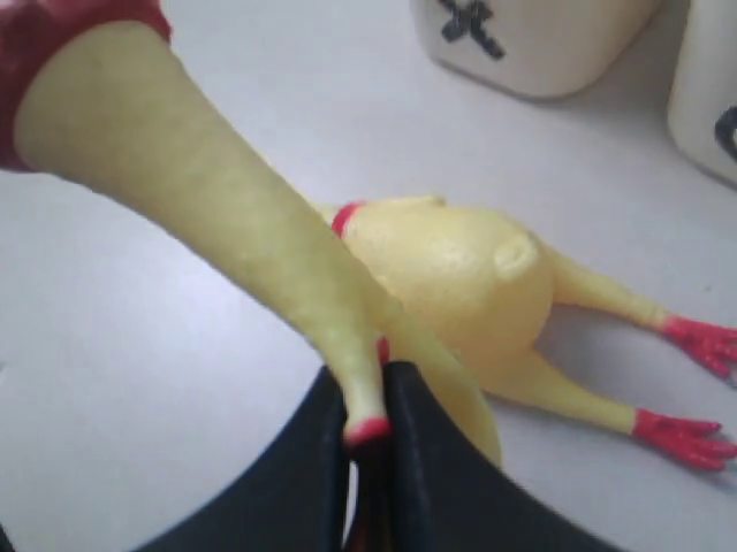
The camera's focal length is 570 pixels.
> What depth would a depth sensor at the camera report for the spot at pixel 726,61? Use centimetres.
28.5 cm
> Tell me if the spot at pixel 716,175 is nearer to the camera than 10 cm. (Y/N)
N
> What's the camera-distance offset of the spot at pixel 574,136 beyond the spot at pixel 365,219? Use centimetres.
6.4 cm
